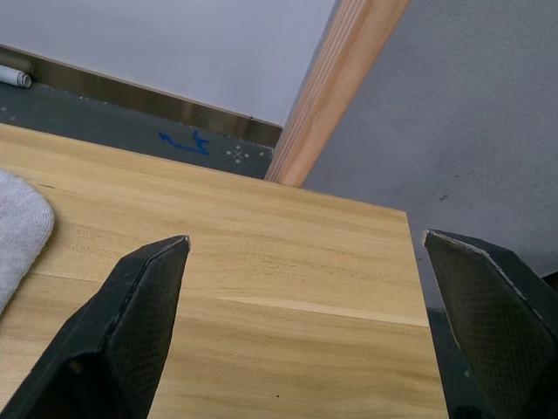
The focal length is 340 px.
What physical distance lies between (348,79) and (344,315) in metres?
0.192

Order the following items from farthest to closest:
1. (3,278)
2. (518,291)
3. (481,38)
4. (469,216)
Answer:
1. (469,216)
2. (481,38)
3. (3,278)
4. (518,291)

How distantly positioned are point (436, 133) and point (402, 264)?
37.2cm

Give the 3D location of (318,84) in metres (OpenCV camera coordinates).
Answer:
(0.033, -0.098, 0.268)

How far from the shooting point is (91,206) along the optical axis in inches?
8.18

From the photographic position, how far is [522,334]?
0.209 feet

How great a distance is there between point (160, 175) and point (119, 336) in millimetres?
191

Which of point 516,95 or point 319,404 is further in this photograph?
point 516,95

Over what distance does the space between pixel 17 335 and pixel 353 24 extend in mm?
266

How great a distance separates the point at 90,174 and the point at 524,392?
0.785ft

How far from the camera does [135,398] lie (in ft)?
0.220

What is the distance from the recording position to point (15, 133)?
0.221m

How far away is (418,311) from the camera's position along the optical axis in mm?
228

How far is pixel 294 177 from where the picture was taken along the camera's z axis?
30.7 cm

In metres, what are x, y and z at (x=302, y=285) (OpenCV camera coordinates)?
(0.016, 0.050, 0.215)

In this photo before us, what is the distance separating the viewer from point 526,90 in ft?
1.553

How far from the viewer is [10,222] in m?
0.179

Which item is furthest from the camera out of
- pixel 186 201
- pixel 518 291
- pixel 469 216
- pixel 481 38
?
pixel 469 216

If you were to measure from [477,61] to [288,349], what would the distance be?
458 mm

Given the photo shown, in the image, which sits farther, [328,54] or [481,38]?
[481,38]

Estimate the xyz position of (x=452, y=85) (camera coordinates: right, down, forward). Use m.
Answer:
(0.247, -0.171, 0.472)

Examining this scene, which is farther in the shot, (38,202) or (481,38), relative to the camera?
(481,38)

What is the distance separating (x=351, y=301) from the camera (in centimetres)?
21.8
